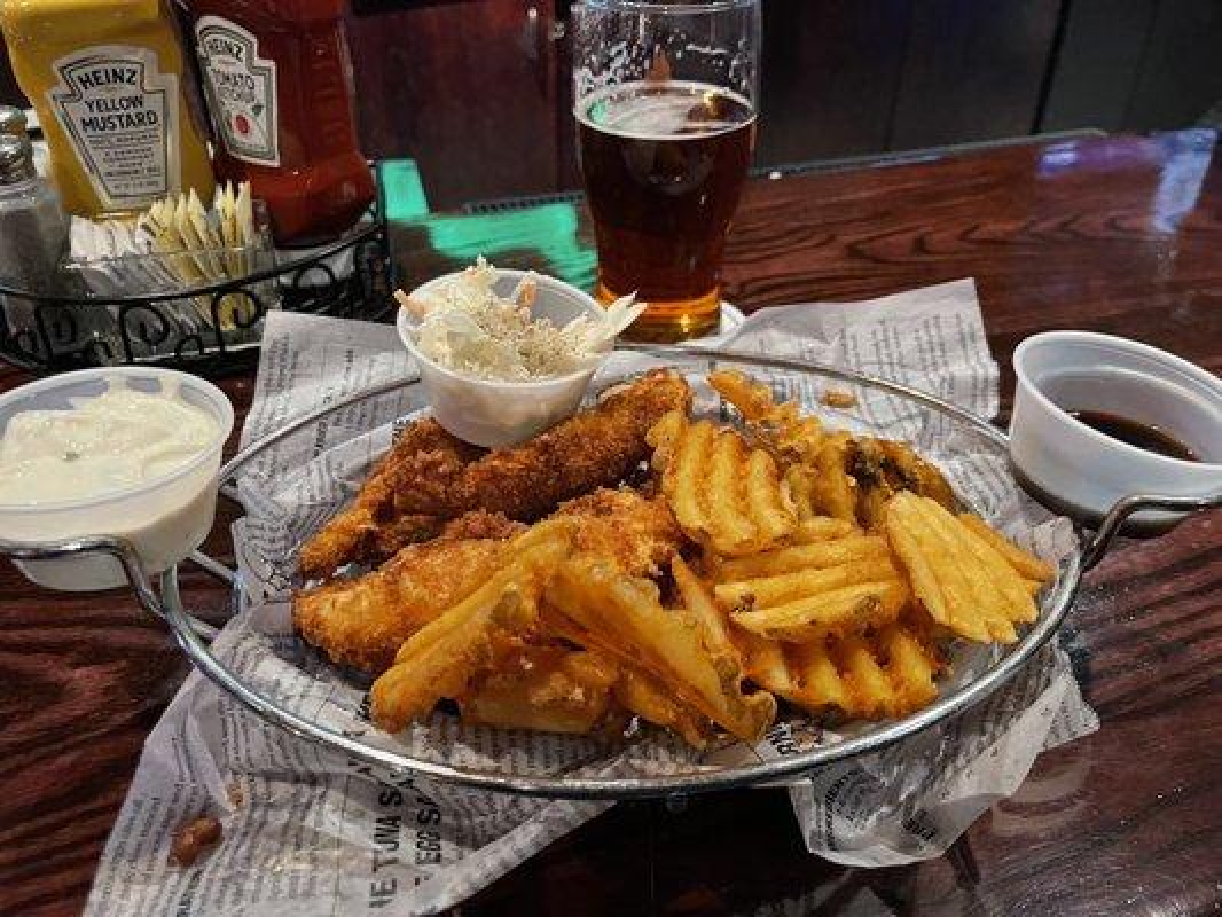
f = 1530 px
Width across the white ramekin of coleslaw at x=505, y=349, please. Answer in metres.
0.06
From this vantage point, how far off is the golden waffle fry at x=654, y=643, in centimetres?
42
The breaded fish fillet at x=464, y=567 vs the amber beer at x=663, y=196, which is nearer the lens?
breaded fish fillet
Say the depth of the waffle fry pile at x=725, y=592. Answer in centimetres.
45
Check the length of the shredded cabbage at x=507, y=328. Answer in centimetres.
8
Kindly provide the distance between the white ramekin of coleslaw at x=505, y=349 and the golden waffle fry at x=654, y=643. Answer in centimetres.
15
